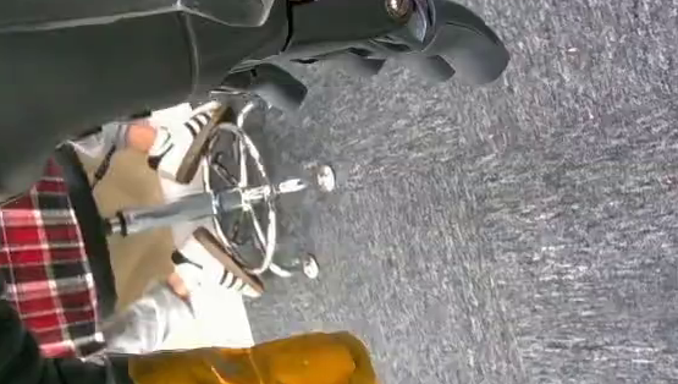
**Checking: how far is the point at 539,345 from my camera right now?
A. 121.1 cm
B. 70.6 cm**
B. 70.6 cm

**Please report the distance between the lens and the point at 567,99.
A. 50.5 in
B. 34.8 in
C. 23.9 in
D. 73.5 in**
C. 23.9 in

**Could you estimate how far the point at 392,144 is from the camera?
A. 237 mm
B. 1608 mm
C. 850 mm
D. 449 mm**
C. 850 mm

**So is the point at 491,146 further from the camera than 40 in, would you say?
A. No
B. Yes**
A. No

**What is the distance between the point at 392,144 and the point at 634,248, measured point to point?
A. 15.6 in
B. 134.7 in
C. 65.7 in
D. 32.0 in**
A. 15.6 in

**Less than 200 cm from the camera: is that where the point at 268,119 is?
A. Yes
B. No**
A. Yes

